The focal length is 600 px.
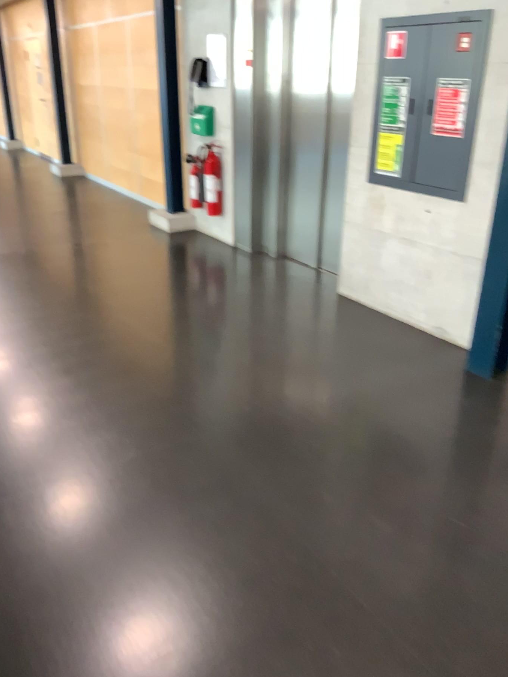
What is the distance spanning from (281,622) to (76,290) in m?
3.36

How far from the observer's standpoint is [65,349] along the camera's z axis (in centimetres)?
357

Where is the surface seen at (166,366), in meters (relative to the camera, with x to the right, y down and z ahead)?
(-0.49, 0.16, 3.37)

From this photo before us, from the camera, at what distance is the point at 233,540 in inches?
82.9

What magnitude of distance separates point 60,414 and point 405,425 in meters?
1.64

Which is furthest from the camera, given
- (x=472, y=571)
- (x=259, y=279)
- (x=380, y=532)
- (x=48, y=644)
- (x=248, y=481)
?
(x=259, y=279)

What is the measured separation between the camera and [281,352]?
3.56 metres

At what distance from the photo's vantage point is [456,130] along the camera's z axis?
131 inches

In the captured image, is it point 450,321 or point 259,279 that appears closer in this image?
point 450,321

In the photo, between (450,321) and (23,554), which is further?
(450,321)

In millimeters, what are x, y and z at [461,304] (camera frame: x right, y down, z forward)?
(1222, -198, 3556)

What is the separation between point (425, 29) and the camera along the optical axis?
11.0 ft

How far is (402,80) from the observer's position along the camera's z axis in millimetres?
3574

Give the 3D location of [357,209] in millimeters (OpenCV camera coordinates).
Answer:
(714, -890, 4154)

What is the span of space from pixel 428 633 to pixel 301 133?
13.3ft

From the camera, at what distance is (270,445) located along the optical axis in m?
2.66

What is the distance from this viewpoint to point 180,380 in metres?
3.21

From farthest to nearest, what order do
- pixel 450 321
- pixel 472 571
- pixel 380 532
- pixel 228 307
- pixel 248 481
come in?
pixel 228 307 > pixel 450 321 > pixel 248 481 > pixel 380 532 > pixel 472 571

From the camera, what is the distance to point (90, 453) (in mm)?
2580

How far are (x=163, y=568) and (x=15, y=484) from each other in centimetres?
78

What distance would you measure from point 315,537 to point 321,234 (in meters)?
3.28

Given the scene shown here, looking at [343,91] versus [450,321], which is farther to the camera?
[343,91]

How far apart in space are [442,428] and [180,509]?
1294 millimetres
